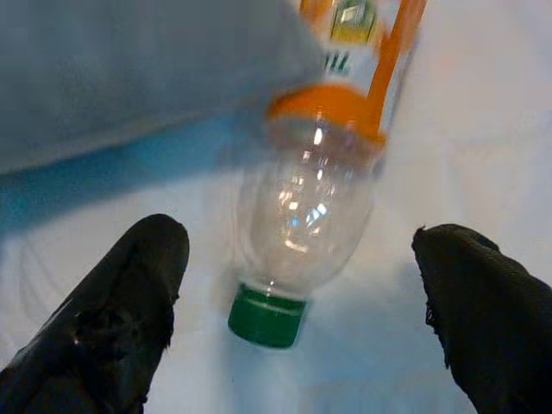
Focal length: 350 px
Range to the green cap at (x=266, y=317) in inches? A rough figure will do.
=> 6
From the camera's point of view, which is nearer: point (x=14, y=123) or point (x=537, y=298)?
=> point (x=537, y=298)
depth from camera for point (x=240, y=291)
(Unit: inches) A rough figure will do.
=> 7
